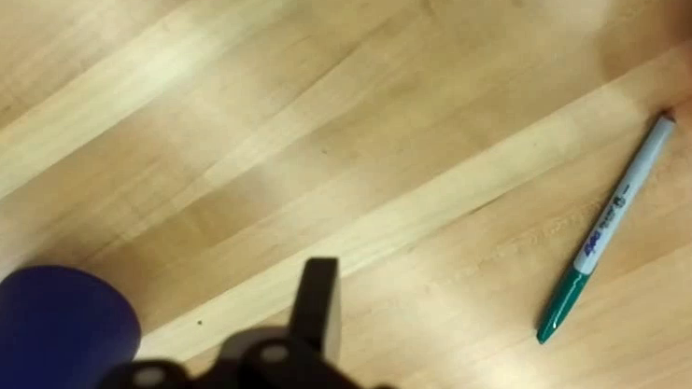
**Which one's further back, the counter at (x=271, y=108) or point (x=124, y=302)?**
point (x=124, y=302)

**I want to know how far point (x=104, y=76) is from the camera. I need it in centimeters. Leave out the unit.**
32.6

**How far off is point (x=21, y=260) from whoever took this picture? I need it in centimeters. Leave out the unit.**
37.9

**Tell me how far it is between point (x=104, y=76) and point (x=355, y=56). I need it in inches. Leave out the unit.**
4.5

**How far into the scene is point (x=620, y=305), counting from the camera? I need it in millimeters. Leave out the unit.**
361

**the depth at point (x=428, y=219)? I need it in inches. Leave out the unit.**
13.6

